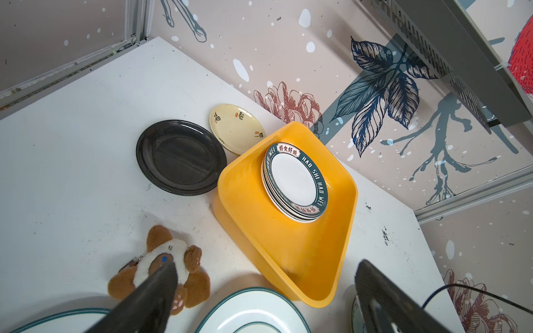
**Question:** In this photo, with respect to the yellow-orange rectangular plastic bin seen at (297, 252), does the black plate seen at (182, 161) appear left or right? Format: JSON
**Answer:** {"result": "left"}

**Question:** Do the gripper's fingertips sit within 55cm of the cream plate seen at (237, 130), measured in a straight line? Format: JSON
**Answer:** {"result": true}

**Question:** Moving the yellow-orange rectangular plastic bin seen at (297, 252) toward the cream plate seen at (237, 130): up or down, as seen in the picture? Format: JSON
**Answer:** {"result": "up"}

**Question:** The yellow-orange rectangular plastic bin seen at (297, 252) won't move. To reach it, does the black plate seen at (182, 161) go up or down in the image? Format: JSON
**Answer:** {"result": "down"}

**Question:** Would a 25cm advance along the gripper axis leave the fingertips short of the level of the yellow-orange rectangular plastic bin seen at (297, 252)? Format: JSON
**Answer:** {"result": false}

